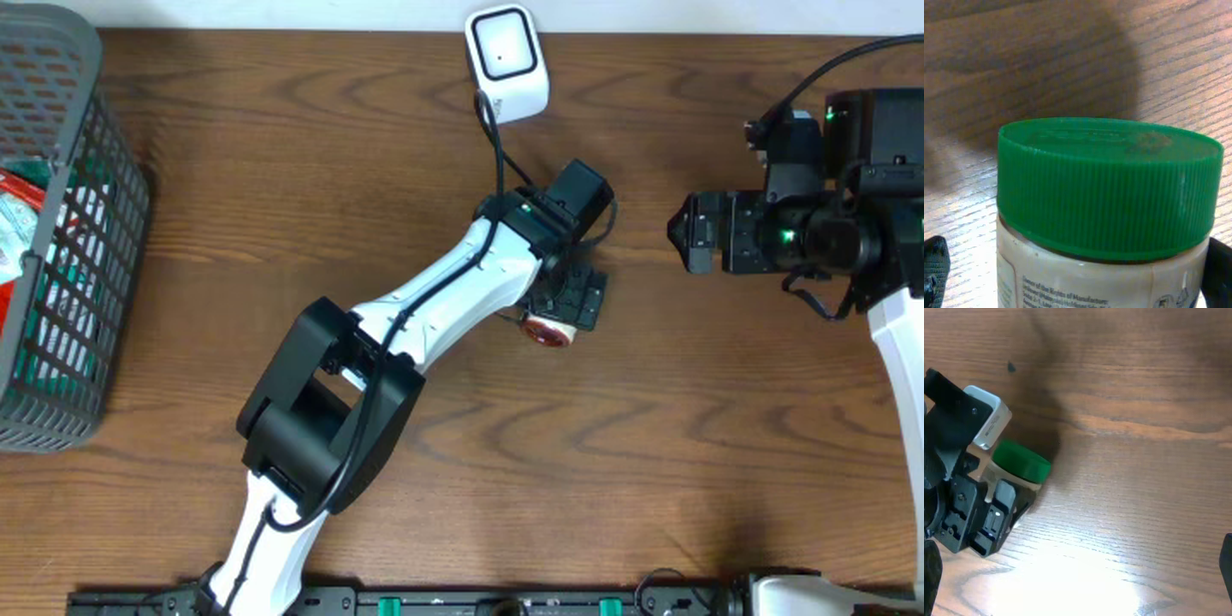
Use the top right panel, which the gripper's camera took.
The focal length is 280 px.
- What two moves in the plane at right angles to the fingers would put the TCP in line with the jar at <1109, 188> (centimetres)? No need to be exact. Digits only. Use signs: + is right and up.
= 1, 4
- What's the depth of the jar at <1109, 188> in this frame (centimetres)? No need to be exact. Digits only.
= 6
